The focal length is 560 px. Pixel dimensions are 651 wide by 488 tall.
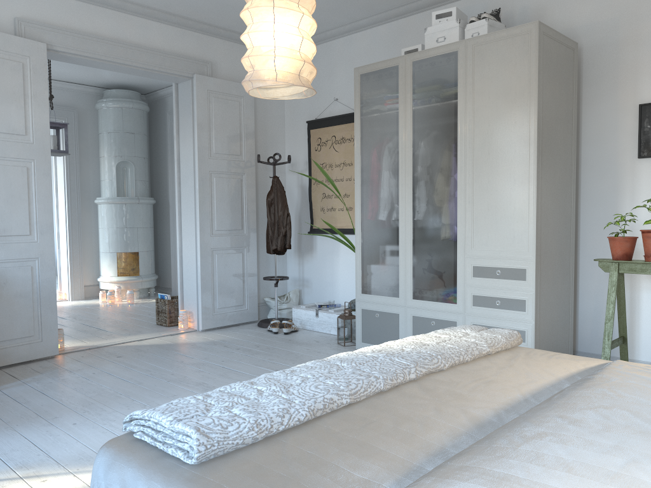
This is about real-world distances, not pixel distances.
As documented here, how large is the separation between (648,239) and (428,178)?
3549 mm

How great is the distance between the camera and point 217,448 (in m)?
1.15

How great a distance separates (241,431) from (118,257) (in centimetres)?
661

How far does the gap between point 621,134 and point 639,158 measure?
0.20 metres

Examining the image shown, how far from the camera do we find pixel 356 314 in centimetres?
440

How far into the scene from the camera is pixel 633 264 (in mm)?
3224

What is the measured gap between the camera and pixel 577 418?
117cm

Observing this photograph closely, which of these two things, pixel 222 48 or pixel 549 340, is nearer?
pixel 549 340

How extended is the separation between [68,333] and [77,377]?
5.34ft

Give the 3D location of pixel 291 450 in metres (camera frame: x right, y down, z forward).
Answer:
(-0.07, 0.41, 1.18)

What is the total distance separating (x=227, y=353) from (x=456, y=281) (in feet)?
10.1

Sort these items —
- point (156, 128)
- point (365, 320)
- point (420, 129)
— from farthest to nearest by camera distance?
point (156, 128), point (420, 129), point (365, 320)

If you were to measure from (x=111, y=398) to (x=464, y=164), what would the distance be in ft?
8.56

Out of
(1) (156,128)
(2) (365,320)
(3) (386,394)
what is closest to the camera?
(3) (386,394)

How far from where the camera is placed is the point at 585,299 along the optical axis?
12.8ft

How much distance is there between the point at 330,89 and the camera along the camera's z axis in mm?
5471

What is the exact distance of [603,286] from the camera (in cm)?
382

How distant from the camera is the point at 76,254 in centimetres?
739

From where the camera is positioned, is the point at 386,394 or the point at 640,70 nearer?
the point at 386,394

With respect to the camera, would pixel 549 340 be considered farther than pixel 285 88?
Yes

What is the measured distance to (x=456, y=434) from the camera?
4.10 feet

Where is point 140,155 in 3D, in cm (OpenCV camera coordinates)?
(-244, -131, 744)

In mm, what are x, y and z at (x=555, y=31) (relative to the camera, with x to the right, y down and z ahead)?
(1419, -1373, 3470)
